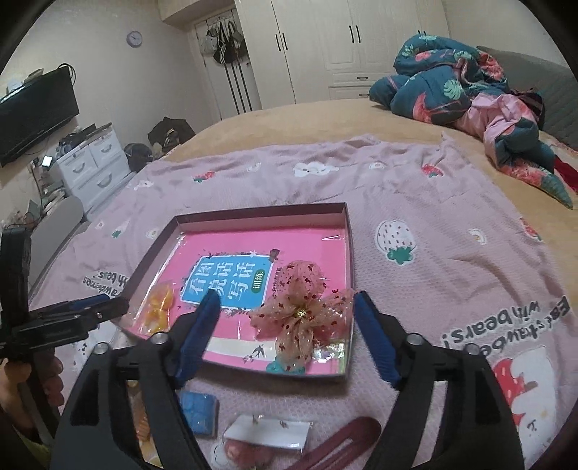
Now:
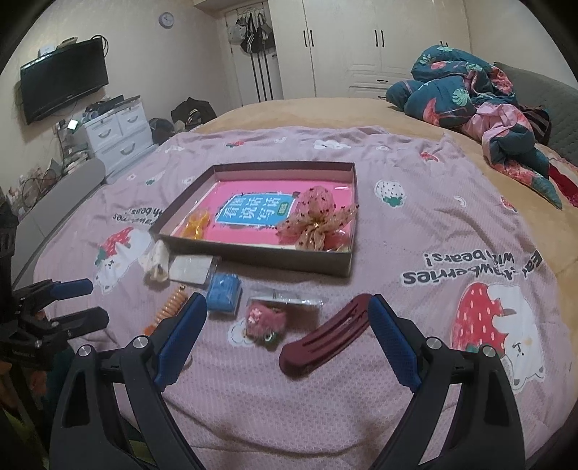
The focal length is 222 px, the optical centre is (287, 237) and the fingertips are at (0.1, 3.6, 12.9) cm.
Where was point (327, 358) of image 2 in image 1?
out of view
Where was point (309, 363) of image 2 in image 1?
out of view
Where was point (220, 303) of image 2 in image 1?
[194, 430]
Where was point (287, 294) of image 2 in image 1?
[270, 420]
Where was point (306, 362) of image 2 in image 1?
out of view
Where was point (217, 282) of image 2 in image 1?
[187, 404]
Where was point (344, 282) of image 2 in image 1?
[340, 391]
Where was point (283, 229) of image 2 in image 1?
[259, 321]
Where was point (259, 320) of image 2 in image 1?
[239, 458]
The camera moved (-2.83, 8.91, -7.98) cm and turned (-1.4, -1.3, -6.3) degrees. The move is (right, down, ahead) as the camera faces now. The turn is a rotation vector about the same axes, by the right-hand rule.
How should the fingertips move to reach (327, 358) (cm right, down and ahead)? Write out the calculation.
Same point in image 1: out of view, so can't triangulate
Depth: about 17.3 cm
Right of the camera: about 3.6 cm
Down from the camera: about 10.7 cm
Offset = (right, down, depth) - fingertips = (3.6, 10.7, 17.3) - (0.1, 3.6, 12.9) = (3.5, 7.1, 4.4) cm
Between the fingers? no
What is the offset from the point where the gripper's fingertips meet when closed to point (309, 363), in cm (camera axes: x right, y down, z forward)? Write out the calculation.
Same point in image 1: out of view, so can't triangulate
Depth: about 16.1 cm
Right of the camera: about 1.9 cm
Down from the camera: about 10.3 cm
Offset = (right, down, depth) - fingertips = (1.9, 10.3, 16.1) - (0.1, 3.6, 12.9) = (1.8, 6.7, 3.2) cm
Between the fingers? no
